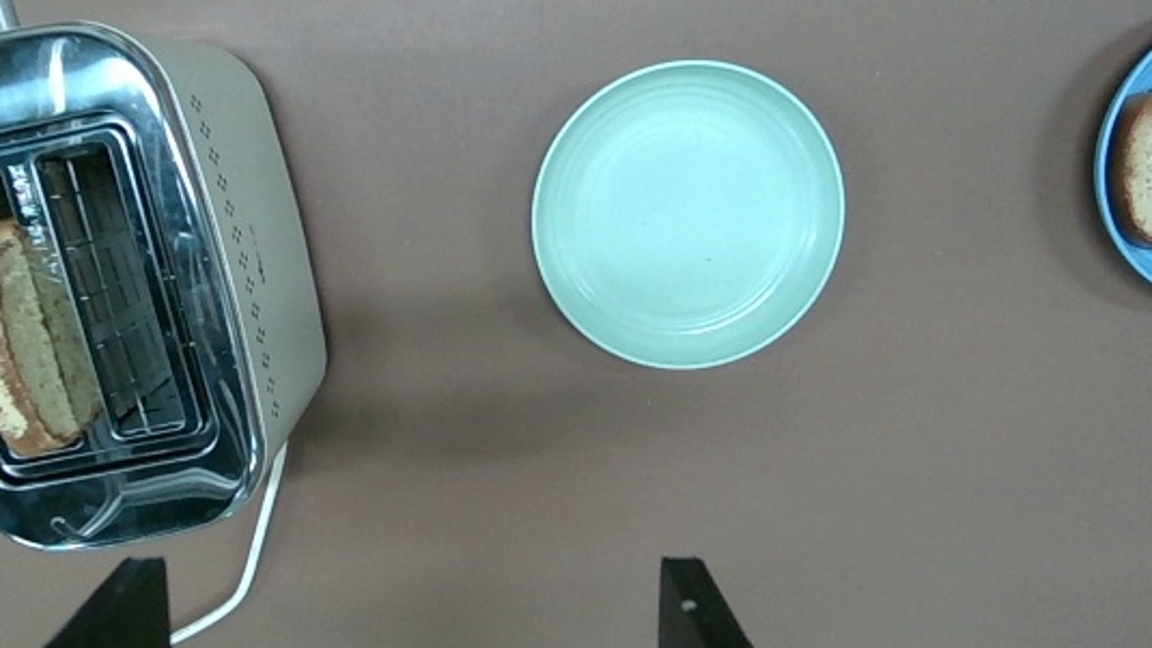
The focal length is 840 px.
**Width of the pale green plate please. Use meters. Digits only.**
0.198

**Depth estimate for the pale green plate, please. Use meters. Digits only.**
0.544

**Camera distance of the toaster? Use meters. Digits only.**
0.371

